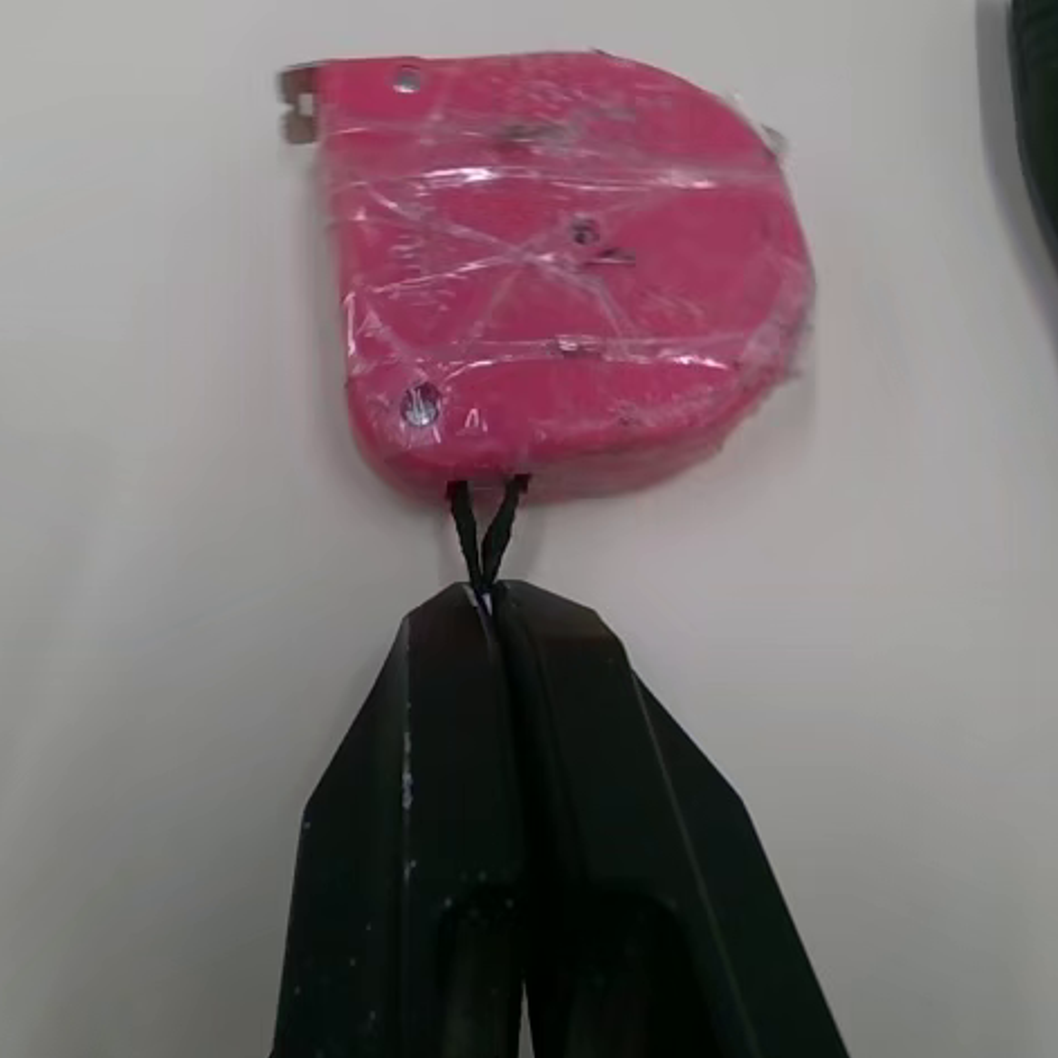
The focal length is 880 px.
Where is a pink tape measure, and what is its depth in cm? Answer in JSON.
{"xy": [567, 266], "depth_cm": 10.3}
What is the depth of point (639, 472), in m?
0.10
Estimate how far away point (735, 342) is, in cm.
10.1
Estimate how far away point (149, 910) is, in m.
0.09
